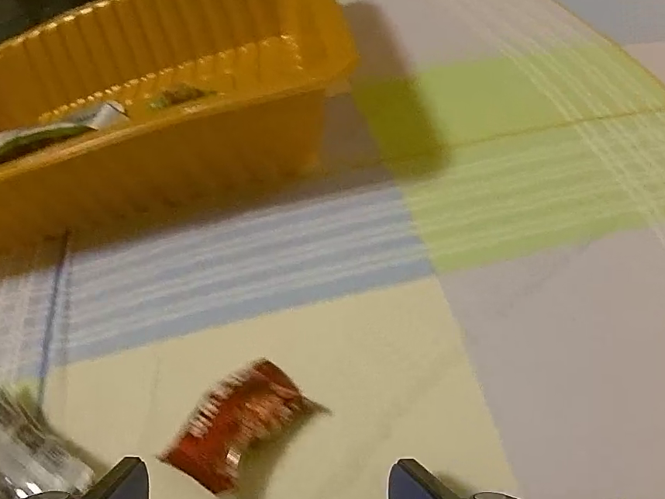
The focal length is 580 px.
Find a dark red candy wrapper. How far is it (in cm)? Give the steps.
Location: (249, 408)
Edge pixels: (185, 472), (288, 377)
Span in the image = sqrt((288 - 185)**2 + (472 - 377)**2) = 140 px
Real span ~ 4.8 cm
Distance = focal length * real span / span in the image = 580 * 4.8 / 140 = 19.9 cm
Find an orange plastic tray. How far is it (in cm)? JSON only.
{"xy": [249, 26], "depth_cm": 36.2}
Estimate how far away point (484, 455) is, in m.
0.173
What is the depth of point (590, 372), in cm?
17.7
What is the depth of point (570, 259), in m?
0.205
